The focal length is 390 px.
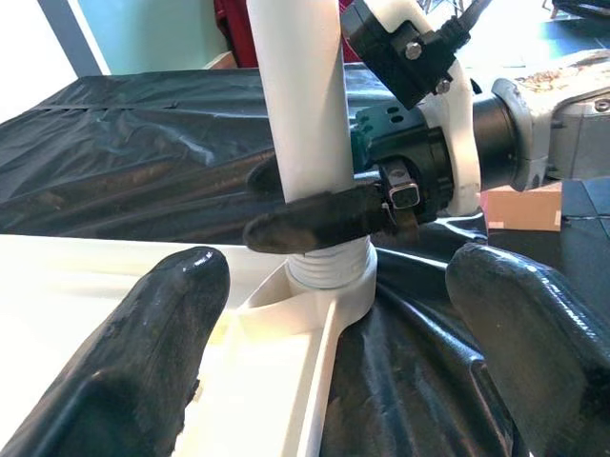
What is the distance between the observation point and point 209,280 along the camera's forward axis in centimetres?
8.6

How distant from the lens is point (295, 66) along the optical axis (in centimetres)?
15.0

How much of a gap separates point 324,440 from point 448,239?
0.16 meters

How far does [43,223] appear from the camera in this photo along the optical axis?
0.40m

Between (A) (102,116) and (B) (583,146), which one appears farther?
(A) (102,116)

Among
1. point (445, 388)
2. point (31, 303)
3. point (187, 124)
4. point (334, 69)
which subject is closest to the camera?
point (334, 69)

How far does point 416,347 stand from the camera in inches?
8.39

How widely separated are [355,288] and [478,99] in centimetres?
11.3

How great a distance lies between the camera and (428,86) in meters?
0.15

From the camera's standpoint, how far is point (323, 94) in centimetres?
15.6

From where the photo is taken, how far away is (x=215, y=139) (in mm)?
484

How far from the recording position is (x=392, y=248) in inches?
10.61

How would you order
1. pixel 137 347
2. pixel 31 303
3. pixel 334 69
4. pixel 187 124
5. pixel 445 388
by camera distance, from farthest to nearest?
pixel 187 124, pixel 31 303, pixel 445 388, pixel 334 69, pixel 137 347

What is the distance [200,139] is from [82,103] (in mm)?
395

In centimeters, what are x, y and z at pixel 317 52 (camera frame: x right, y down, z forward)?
(0.3, -6.8, 14.7)

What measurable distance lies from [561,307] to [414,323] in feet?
0.54

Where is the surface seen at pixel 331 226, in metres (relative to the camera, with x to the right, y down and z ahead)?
(0.009, -0.001, 0.171)

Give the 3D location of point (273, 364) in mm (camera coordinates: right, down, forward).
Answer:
(-19, 71, 201)

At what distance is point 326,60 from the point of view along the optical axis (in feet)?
0.49

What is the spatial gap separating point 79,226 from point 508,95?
15.07 inches

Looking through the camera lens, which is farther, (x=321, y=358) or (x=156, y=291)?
(x=321, y=358)

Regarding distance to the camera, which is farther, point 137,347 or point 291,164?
point 291,164

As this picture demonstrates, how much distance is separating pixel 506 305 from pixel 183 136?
0.50 meters
